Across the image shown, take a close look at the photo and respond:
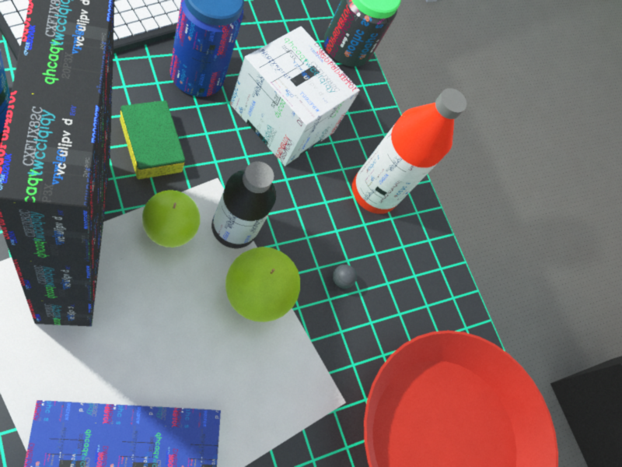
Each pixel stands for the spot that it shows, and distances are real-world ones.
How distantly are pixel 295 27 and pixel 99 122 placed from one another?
521mm

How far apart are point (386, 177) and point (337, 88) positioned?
12.5cm

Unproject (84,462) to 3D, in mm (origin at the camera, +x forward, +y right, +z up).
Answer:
(600, -218, -220)

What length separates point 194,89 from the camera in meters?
0.793

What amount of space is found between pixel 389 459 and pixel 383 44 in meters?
1.826

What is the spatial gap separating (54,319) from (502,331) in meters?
1.568

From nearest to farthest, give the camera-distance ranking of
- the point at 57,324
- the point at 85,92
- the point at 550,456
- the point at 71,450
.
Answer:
the point at 85,92 → the point at 71,450 → the point at 57,324 → the point at 550,456

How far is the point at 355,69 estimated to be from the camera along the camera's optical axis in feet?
2.993

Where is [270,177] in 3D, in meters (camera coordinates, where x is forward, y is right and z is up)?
(0.639, -0.041, 0.057)

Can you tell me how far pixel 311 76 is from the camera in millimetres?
754

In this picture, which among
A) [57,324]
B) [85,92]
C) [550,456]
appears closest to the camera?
[85,92]

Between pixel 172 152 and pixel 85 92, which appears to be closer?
pixel 85 92

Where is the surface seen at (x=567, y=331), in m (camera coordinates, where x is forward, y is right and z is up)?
(2.001, 0.823, -0.314)

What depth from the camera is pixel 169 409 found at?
642mm

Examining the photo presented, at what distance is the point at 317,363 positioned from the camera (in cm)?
71.8

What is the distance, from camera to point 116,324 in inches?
26.30

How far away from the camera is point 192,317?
0.696 meters

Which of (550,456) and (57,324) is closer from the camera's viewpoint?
(57,324)

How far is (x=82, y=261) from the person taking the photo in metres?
0.486

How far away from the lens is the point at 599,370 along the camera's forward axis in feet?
5.620

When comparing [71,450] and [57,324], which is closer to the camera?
[71,450]

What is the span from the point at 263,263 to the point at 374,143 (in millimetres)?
293

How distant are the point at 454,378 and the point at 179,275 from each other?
35.3 cm
